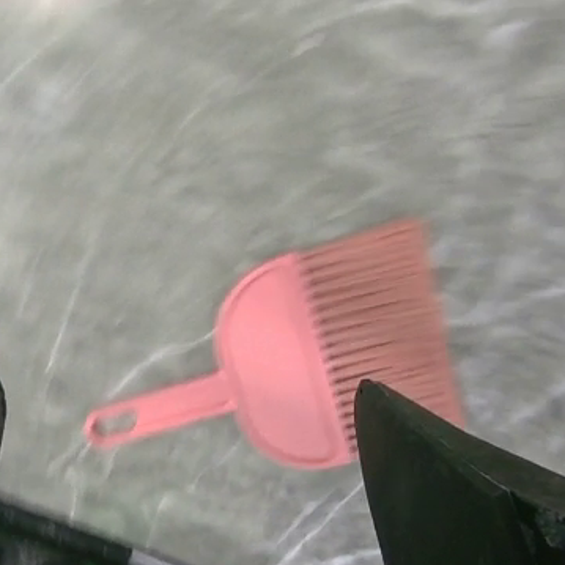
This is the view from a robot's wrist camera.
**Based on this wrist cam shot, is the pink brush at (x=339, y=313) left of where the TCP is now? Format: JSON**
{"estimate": false}

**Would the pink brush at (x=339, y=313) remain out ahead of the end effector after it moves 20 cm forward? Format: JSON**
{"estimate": false}

